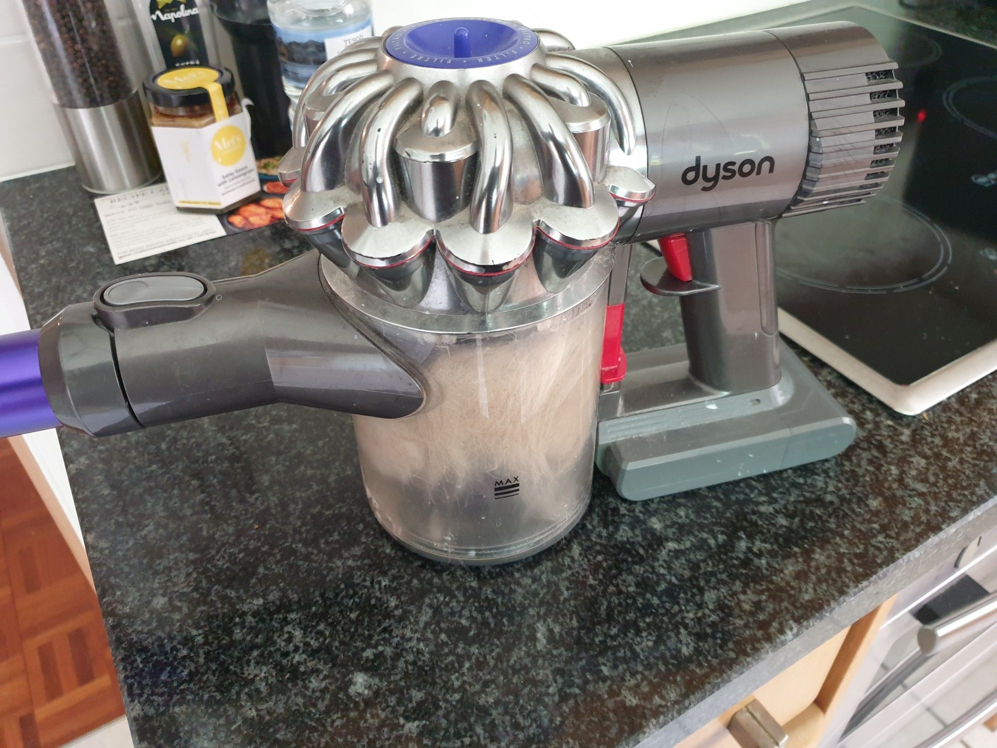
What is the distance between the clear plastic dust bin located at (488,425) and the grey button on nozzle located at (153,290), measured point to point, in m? roughly 0.143 m
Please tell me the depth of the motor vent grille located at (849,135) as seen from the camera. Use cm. roughly 42.9 cm
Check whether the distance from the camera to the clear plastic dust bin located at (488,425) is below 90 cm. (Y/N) Y
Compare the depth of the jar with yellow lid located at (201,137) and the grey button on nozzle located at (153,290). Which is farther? the jar with yellow lid
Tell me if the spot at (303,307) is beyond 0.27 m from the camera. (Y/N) Y
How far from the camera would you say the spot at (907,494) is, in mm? roughly 516 mm
